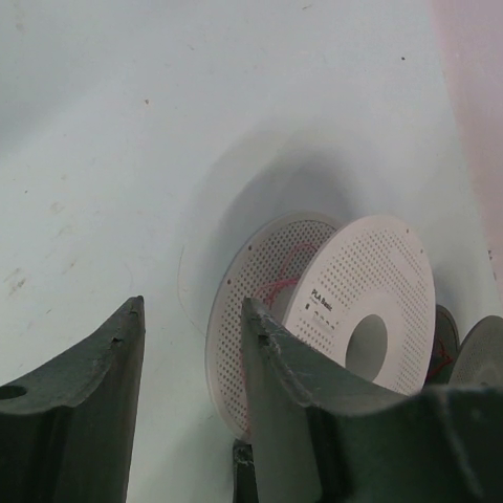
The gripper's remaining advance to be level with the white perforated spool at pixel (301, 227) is 16.7 centimeters.
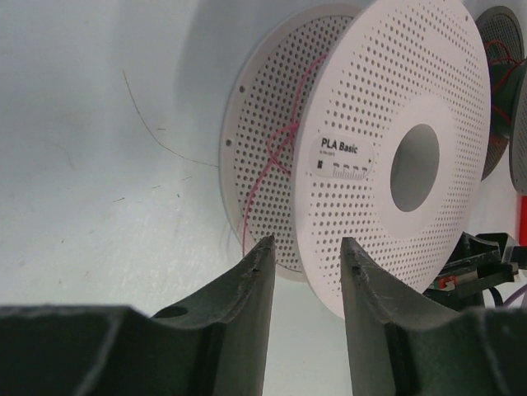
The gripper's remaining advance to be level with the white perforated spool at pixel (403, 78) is 7.9 centimeters.
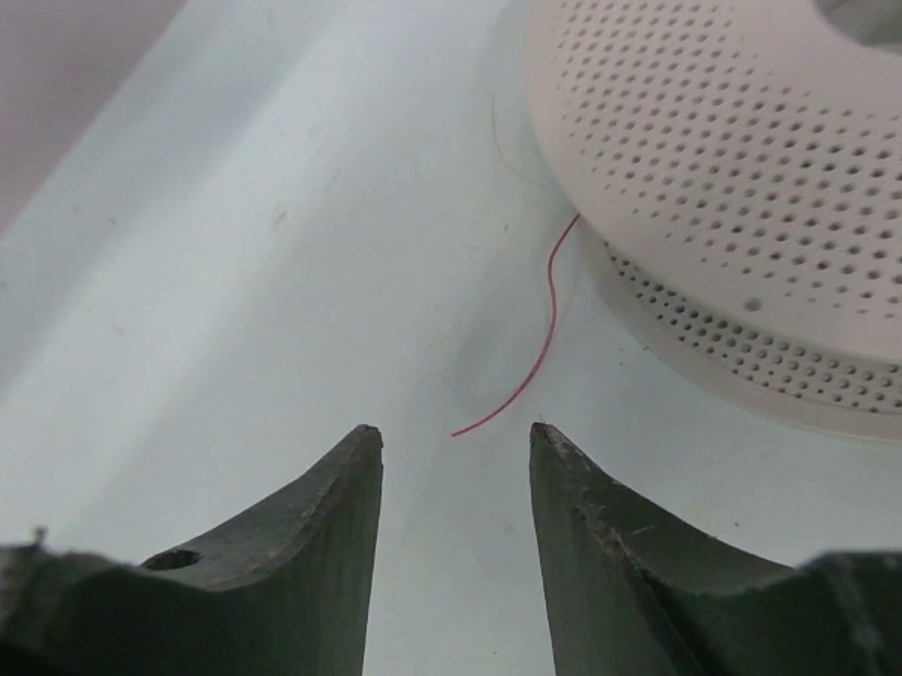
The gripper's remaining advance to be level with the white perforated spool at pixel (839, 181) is 3.5 centimeters.
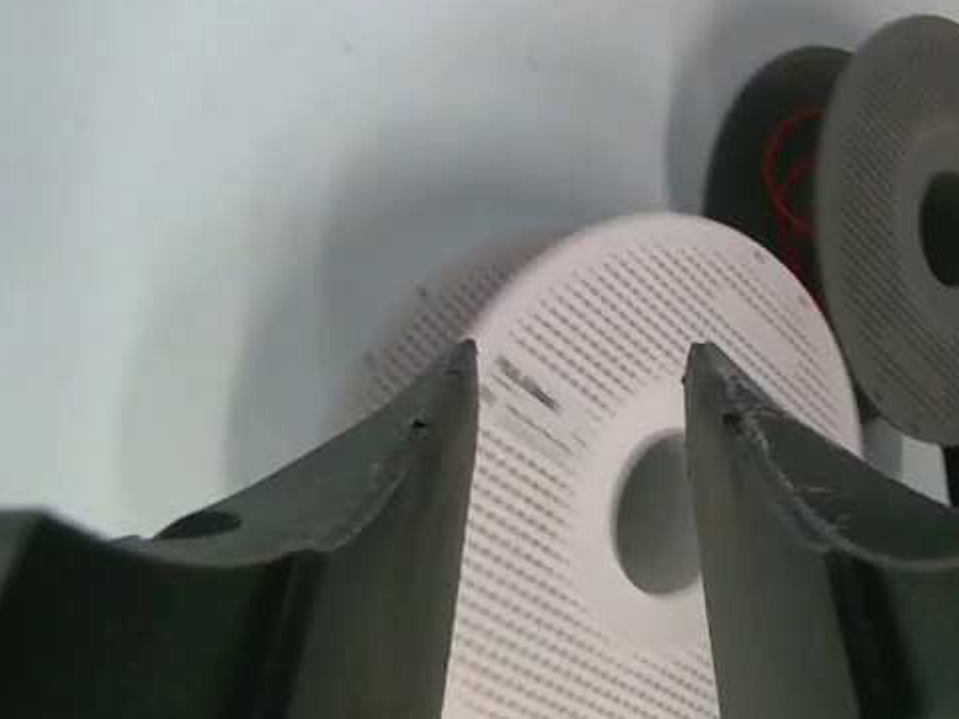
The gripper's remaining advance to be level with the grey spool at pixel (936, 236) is 18.6 centimeters.
